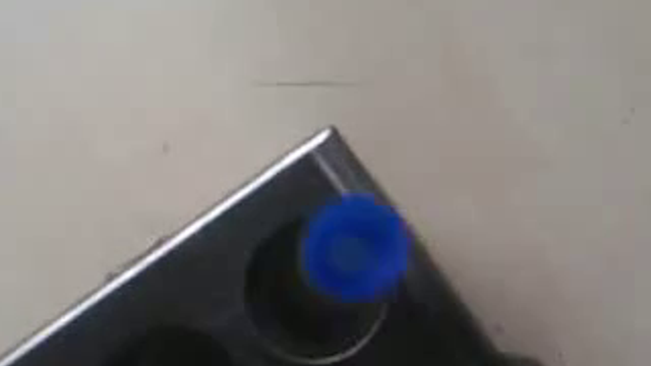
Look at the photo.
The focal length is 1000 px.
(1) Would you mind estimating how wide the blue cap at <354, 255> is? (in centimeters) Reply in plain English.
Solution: Width-wise, the blue cap at <354, 255> comes in at 1.5 cm.
